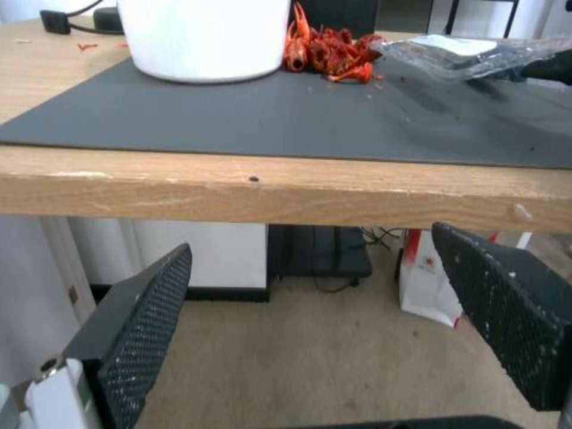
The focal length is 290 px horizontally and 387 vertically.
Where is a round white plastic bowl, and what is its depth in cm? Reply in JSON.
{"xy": [183, 40], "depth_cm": 28.9}
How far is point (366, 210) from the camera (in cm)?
18.5
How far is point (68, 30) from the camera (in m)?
0.53
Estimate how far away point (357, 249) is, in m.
1.28
